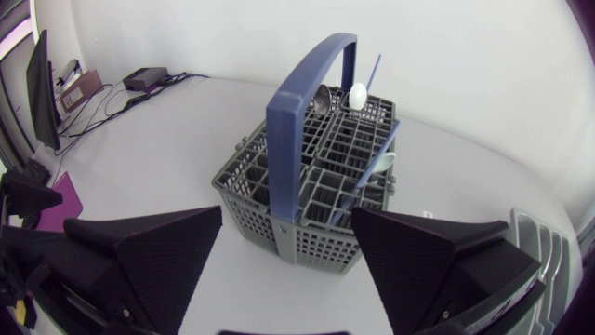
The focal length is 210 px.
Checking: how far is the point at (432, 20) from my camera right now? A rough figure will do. 29 centimeters
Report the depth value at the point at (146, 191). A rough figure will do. 32 centimeters
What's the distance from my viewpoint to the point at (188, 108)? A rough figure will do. 52 centimeters
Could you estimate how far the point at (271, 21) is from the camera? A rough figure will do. 46 centimeters
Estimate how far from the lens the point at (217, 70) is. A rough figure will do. 64 centimeters
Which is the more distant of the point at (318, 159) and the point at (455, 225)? the point at (318, 159)
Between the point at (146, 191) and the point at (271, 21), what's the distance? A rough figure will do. 48 centimeters
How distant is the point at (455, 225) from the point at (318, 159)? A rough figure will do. 15 centimeters
